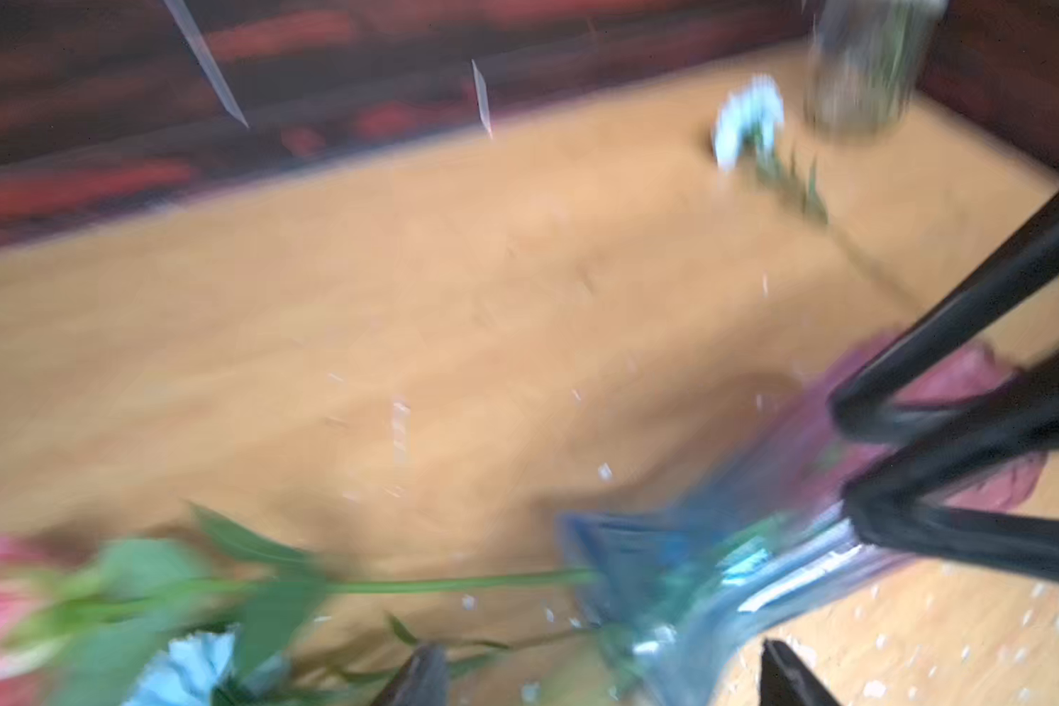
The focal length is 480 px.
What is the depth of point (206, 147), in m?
0.413
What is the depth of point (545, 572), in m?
0.256
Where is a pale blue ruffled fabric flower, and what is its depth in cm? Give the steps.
Position in the image: (752, 109)
Edges: (712, 136), (782, 104)
Size in the image = sqrt((782 - 712)^2 + (136 - 104)^2) = 77 px
Real size: about 7.1 cm
Distance from the camera = focal length * real size / size in the image = 480 * 7.1 / 77 = 44.3 cm
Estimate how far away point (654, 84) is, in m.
0.578
